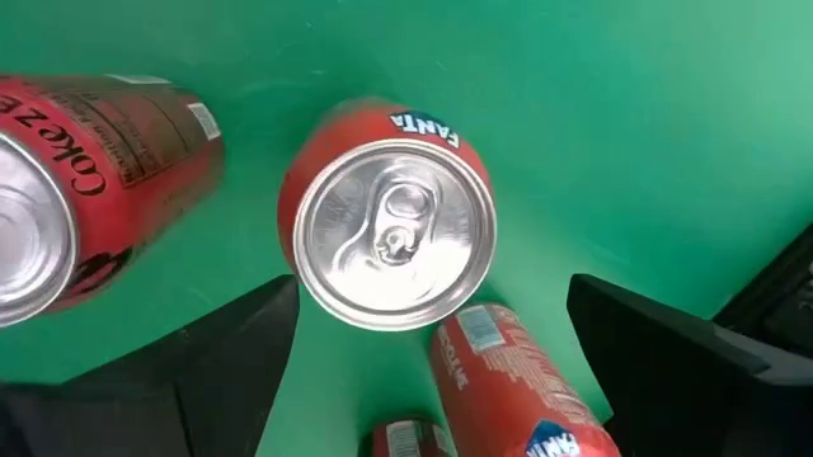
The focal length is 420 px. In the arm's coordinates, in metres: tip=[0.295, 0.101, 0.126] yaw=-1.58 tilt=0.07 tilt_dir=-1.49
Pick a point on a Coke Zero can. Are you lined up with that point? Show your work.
Coke Zero can: at (88, 178)
Spot straight below the gripper: (440, 282)
Error right in the image ≈ -0.088 m
Error up in the image ≈ 0.030 m
Image right, in the arm's axes = (cos(yaw), sin(yaw)) = (cos(-1.58), sin(-1.58)) = (-0.009, -1.000)
Image up, in the arm's axes = (-sin(yaw), cos(yaw)) = (1.000, -0.009)
Move = error right × image right + error up × image up = -0.088 × (-0.009, -1.000) + 0.030 × (1.000, -0.009) = (0.031, 0.088) m
New position = tip + move = (0.295, 0.101) + (0.031, 0.088) = (0.326, 0.189) m
Length of the move = √(0.031² + 0.088²) = 0.093 m
Lined up (within 0.02 m)? 0.093 ≥ 0.02, so no
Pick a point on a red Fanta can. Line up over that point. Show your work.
Red Fanta can: at (386, 235)
Spot straight below the gripper: (440, 282)
Error right in the image ≈ -0.015 m
Error up in the image ≈ 0.014 m
Image right, in the arm's axes = (cos(yaw), sin(yaw)) = (cos(-1.58), sin(-1.58)) = (-0.009, -1.000)
Image up, in the arm's axes = (-sin(yaw), cos(yaw)) = (1.000, -0.009)
Move = error right × image right + error up × image up = -0.015 × (-0.009, -1.000) + 0.014 × (1.000, -0.009) = (0.014, 0.015) m
New position = tip + move = (0.295, 0.101) + (0.014, 0.015) = (0.309, 0.116) m
Length of the move = √(0.014² + 0.015²) = 0.021 m
Lined up to begin with (within 0.02 m)? 0.021 ≥ 0.02, so no
